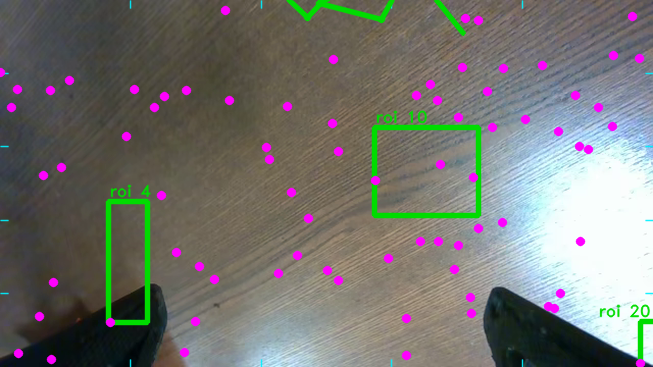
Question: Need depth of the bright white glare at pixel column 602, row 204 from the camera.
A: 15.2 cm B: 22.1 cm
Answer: B

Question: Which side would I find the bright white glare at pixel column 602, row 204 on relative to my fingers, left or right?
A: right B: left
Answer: A

